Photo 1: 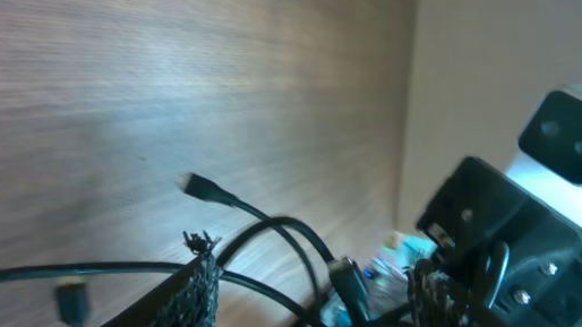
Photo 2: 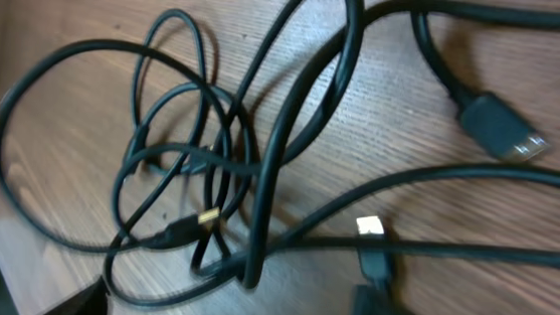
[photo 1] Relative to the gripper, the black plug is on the left.
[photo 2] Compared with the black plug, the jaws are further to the left in the image.
